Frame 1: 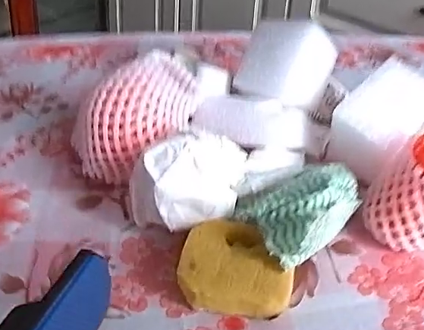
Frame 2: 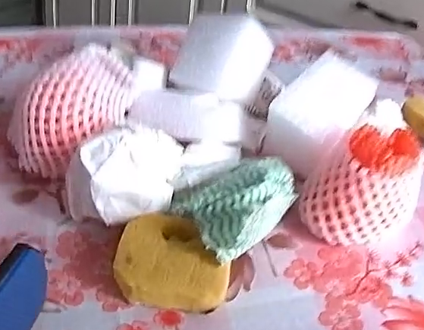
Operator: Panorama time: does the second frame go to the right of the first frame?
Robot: Yes
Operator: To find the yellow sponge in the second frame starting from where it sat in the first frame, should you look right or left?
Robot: Left
